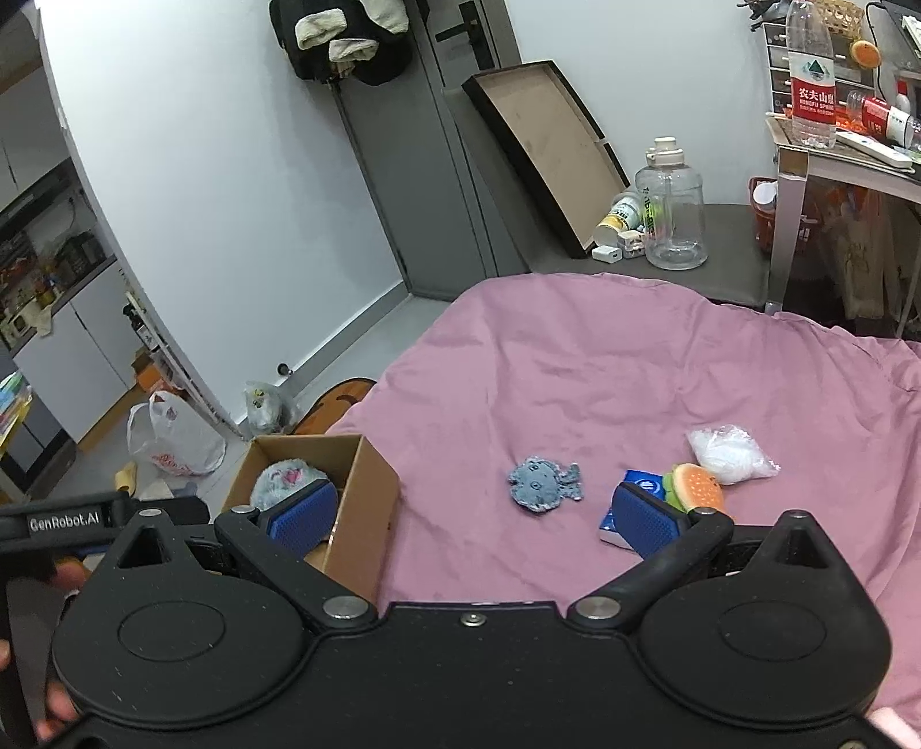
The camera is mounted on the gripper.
Question: If the flat blue-grey fish toy at pixel (544, 481) were pushed straight toward the burger toy at pixel (694, 487), which way would it move from the camera's view, left or right?
Answer: right

Question: If you packed items into a bag while scanning the picture left to right, would the burger toy at pixel (694, 487) go in after the flat blue-grey fish toy at pixel (544, 481)?
Answer: yes

